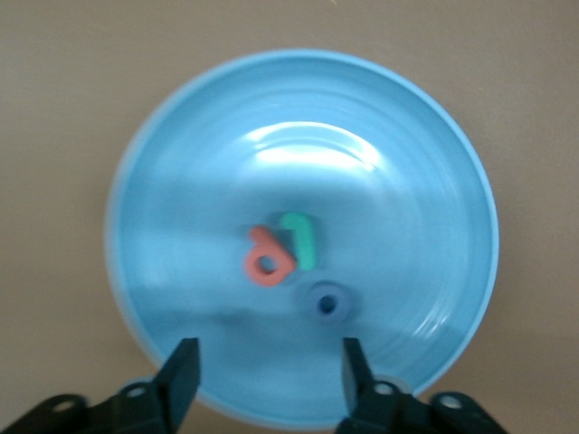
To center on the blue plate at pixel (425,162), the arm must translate right.
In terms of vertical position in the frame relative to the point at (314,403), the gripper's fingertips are further up.
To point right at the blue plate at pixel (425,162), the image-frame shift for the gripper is up.
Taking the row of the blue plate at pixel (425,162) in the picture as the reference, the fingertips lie below it.
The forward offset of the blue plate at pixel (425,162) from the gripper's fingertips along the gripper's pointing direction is 2.3 centimeters.
